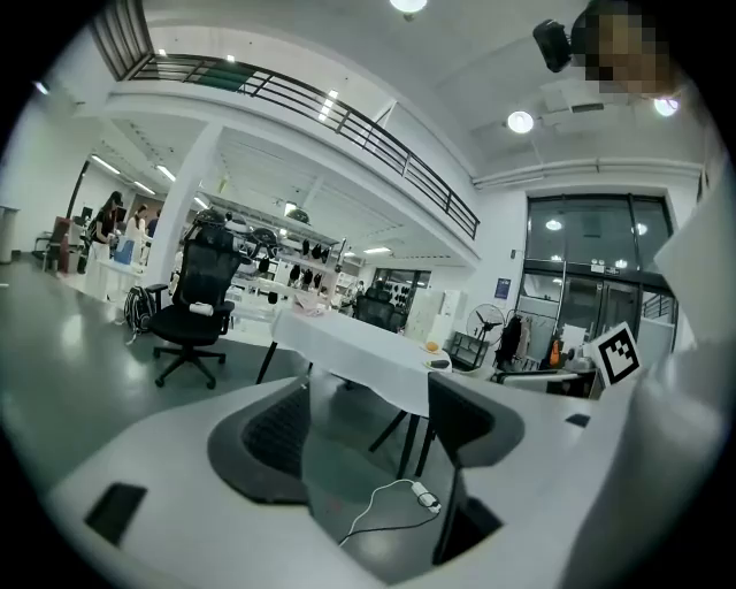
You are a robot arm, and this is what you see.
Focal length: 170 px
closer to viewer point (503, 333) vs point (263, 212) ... point (263, 212)
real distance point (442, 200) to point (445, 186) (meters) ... 0.42
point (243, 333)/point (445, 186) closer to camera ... point (243, 333)
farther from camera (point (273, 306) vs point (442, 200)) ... point (442, 200)
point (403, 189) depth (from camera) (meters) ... 2.22
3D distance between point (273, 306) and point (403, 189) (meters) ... 2.55
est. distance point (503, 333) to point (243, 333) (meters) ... 4.33
